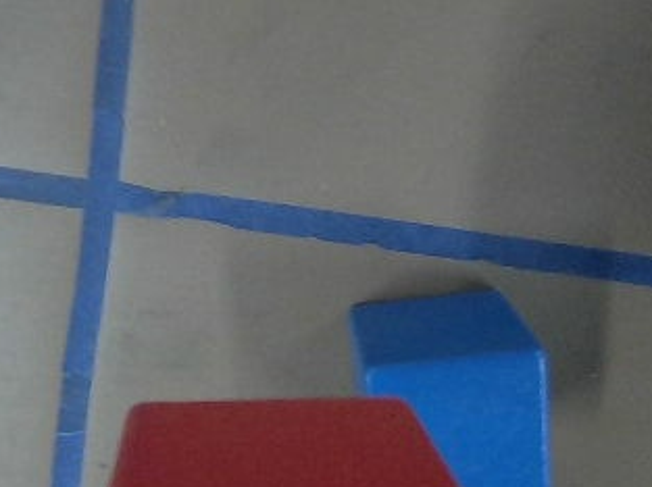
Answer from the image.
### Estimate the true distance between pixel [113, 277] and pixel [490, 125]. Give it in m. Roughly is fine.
Roughly 0.13 m in a straight line.

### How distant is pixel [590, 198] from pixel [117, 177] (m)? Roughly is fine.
0.14 m or so.

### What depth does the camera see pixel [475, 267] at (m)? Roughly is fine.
Approximately 0.31 m.

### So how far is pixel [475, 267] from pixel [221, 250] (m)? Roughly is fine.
Just about 0.08 m.

